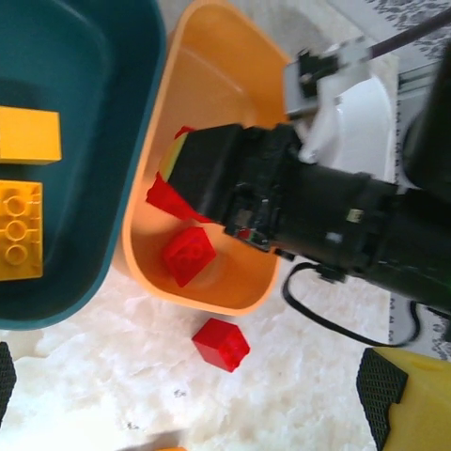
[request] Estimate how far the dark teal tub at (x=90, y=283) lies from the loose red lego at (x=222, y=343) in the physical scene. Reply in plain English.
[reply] The loose red lego at (x=222, y=343) and the dark teal tub at (x=90, y=283) are 15.7cm apart.
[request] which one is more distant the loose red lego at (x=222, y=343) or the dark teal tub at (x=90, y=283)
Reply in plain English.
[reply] As for the loose red lego at (x=222, y=343) and the dark teal tub at (x=90, y=283), the farther away is the loose red lego.
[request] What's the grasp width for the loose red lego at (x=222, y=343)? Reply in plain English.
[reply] The loose red lego at (x=222, y=343) has a width of 4.8cm.
